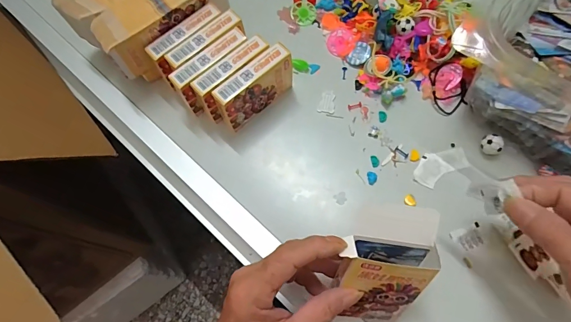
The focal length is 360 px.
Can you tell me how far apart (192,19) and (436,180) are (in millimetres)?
318

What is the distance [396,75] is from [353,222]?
7.16 inches

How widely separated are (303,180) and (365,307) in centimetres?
14.7

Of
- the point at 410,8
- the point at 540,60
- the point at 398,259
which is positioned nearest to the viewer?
the point at 398,259

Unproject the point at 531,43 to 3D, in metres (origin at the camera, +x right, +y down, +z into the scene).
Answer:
(0.263, -0.126, 0.385)

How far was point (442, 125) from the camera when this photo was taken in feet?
1.345

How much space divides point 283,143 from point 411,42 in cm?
19.2

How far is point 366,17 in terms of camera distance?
452 mm

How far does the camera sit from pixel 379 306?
307 millimetres

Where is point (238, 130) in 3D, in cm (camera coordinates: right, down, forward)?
(-5.5, -3.5, 42.4)

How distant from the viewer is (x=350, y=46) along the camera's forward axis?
1.467 feet

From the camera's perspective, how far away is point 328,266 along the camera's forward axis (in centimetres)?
31.6

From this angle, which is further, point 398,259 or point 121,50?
point 121,50

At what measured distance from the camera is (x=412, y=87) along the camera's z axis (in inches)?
16.90

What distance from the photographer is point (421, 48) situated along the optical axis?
1.371 ft

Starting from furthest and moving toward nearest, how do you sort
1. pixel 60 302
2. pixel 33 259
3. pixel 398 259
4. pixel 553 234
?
pixel 60 302
pixel 33 259
pixel 398 259
pixel 553 234

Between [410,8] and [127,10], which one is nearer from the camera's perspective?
[127,10]

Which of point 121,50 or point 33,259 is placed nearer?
point 121,50

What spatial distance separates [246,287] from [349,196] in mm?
168

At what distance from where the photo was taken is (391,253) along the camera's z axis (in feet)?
0.959

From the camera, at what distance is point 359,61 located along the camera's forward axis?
439 mm

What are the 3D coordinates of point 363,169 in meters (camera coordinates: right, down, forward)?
(0.086, 0.009, 0.395)

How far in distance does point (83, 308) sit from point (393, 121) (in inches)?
28.42
